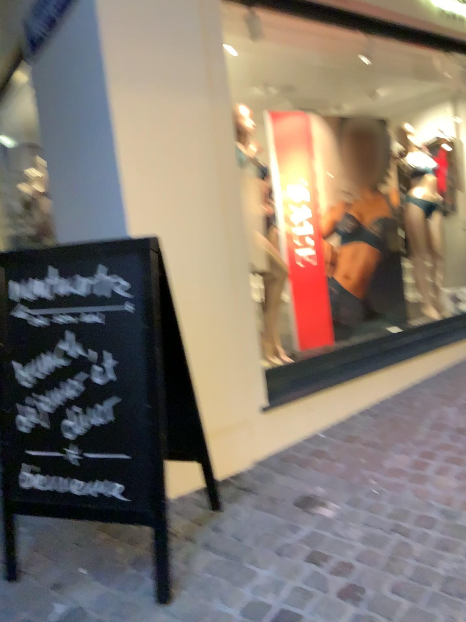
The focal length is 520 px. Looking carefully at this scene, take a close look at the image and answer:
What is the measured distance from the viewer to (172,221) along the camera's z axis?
7.94ft

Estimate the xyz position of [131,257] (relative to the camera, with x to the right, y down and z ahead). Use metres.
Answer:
(-0.35, -0.16, 1.80)

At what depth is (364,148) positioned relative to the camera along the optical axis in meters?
4.39

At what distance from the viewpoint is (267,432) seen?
280 centimetres

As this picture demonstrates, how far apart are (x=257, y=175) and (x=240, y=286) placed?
1228 mm

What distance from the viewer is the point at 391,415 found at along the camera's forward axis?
3086mm

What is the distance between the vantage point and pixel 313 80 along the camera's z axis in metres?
4.52

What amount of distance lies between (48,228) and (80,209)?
0.91 metres

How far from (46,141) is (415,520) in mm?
2756

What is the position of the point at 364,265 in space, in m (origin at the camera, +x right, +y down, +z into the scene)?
(1.11, -0.33, 4.37)

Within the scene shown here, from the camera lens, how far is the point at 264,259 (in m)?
3.44

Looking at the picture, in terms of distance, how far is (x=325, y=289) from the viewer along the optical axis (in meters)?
4.13

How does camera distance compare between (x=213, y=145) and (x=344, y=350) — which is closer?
(x=213, y=145)

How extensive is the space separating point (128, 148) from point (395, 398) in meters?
2.24

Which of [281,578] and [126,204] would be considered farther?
[126,204]

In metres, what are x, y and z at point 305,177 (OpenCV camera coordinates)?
(0.57, -0.98, 4.01)

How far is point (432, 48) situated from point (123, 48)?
2.60 metres

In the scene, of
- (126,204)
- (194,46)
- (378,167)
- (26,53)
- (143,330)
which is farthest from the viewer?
(378,167)

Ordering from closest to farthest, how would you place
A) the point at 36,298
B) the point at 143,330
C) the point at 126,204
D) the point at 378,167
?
1. the point at 143,330
2. the point at 36,298
3. the point at 126,204
4. the point at 378,167

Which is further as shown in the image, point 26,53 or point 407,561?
point 26,53

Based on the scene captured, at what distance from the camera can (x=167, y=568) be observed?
1.85 m

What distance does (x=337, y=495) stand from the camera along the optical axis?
230 centimetres

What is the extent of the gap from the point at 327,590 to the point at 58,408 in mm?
1114
